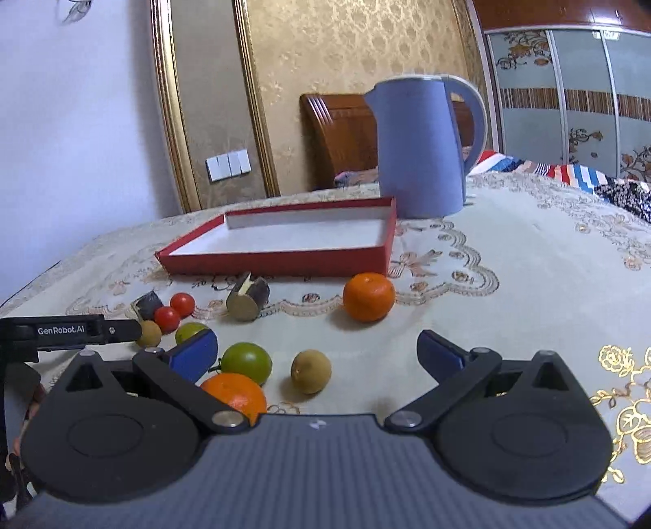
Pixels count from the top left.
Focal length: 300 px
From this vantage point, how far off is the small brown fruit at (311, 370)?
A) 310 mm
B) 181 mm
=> B) 181 mm
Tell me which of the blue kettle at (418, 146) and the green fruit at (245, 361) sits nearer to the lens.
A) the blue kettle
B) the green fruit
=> B) the green fruit
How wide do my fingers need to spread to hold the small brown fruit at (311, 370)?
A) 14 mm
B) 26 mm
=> B) 26 mm
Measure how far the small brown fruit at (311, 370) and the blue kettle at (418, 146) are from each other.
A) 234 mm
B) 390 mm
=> B) 390 mm
